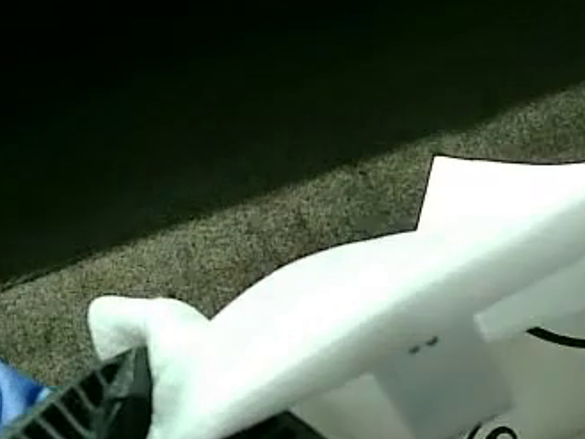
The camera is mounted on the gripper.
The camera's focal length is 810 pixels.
The z-distance from the camera to point column 342, row 203 is 42.5 cm.
Relative to the camera, point column 178, row 262 sits at a depth of 42.2 cm.
From the camera's viewpoint, the farther of point column 237, row 9 and point column 322, row 207 is point column 237, row 9.
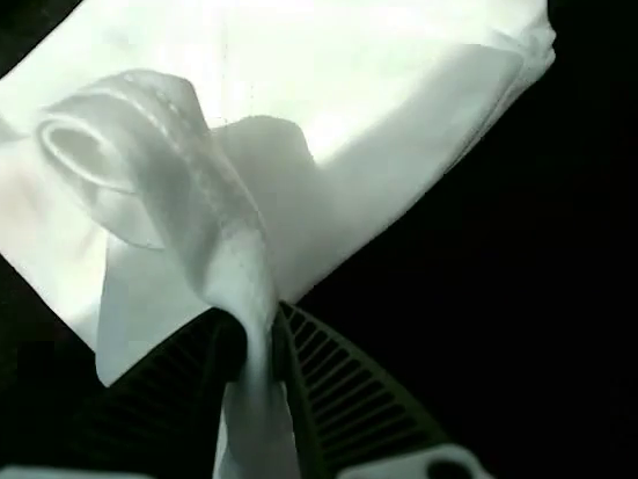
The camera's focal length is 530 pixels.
The z-distance from the camera to point column 280, row 51 is 16.4 cm.
Relative to the camera, point column 351, row 219 sits at a depth of 16.5 cm.
From the camera's viewpoint, the farther of point column 219, row 319 and point column 11, row 280 is point column 11, row 280.
